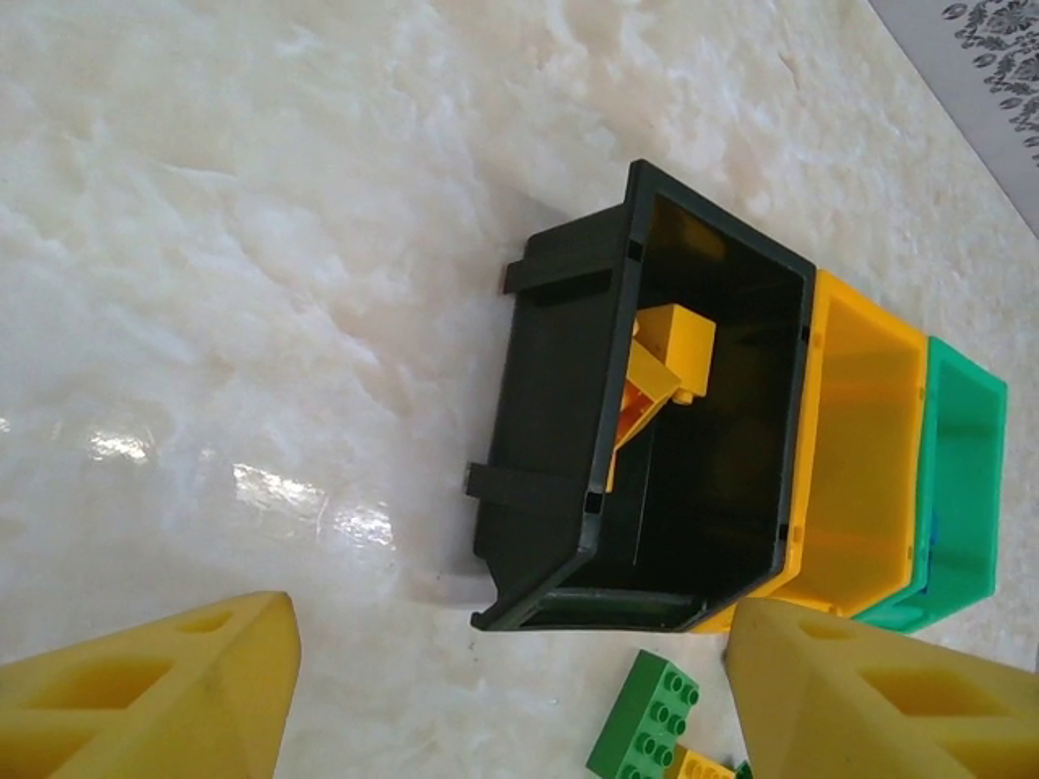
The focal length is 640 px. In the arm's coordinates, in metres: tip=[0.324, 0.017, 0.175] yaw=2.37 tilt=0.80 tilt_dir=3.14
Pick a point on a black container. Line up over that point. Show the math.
Black container: pixel (549, 414)
Spot straight below the gripper: (240, 514)
Gap right in the picture ≈ 0.102 m
Gap up in the picture ≈ 0.037 m
Picture right, in the arm's axes = (cos(yaw), sin(yaw)) = (cos(2.37), sin(2.37)) = (-0.717, 0.697)
Picture up, in the arm's axes = (-sin(yaw), cos(yaw)) = (-0.697, -0.717)
Move = gap right × picture right + gap up × picture up = 0.102 × (-0.717, 0.697) + 0.037 × (-0.697, -0.717) = (-0.099, 0.045) m
New position = tip + move = (0.324, 0.017) + (-0.099, 0.045) = (0.225, 0.062) m
Length of the move = √((-0.099)² + 0.045²) = 0.109 m
Lined up before moving (within 0.02 m)? 0.109 ≥ 0.02, so no
